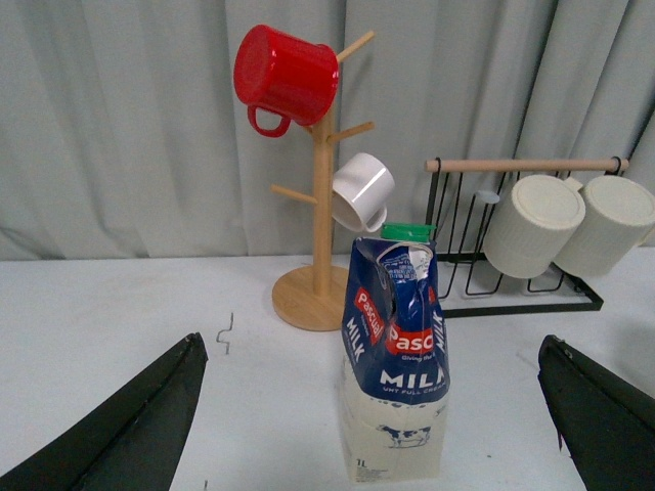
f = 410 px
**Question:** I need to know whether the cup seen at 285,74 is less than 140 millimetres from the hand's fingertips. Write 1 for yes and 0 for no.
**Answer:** 0

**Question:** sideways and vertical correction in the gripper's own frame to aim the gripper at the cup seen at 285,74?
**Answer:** left 43 millimetres, up 30 millimetres

